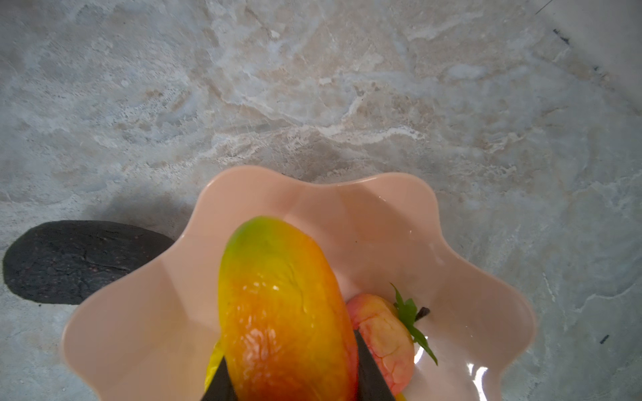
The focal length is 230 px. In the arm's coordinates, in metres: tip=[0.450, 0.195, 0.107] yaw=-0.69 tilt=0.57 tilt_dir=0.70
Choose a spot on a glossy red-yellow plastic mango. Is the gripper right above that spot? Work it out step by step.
Glossy red-yellow plastic mango: at (288, 343)
Spot straight below the gripper: (310, 337)
Offset right in the picture ≈ -0.009 m
Offset up in the picture ≈ 0.013 m, ignoring height (the point only appears below the landing spot because of the viewpoint)
Picture right, in the arm's axes = (cos(yaw), sin(yaw)) = (cos(-0.69), sin(-0.69)) = (0.771, -0.637)
Picture up, in the arm's axes = (-sin(yaw), cos(yaw)) = (0.637, 0.771)
Move = offset right · picture right + offset up · picture up = -0.009 · (0.771, -0.637) + 0.013 · (0.637, 0.771) = (0.001, 0.016) m
Target = tip + move = (0.450, 0.195) + (0.001, 0.016) = (0.451, 0.211) m
Length of the move = √(0.001² + 0.016²) = 0.016 m
Lined up (within 0.02 m)? 0.016 < 0.02, so yes
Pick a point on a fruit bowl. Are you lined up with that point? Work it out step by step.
Fruit bowl: at (141, 333)
Spot straight below the gripper: (310, 337)
Offset right in the picture ≈ -0.089 m
Offset up in the picture ≈ -0.010 m
Picture right, in the arm's axes = (cos(yaw), sin(yaw)) = (cos(-0.69), sin(-0.69)) = (0.771, -0.637)
Picture up, in the arm's axes = (-sin(yaw), cos(yaw)) = (0.637, 0.771)
Move = offset right · picture right + offset up · picture up = -0.089 · (0.771, -0.637) + (-0.010) · (0.637, 0.771) = (-0.075, 0.049) m
Target = tip + move = (0.450, 0.195) + (-0.075, 0.049) = (0.375, 0.244) m
Length of the move = √((-0.075)² + 0.049²) = 0.090 m
Lined up (within 0.02 m)? 0.090 ≥ 0.02, so no
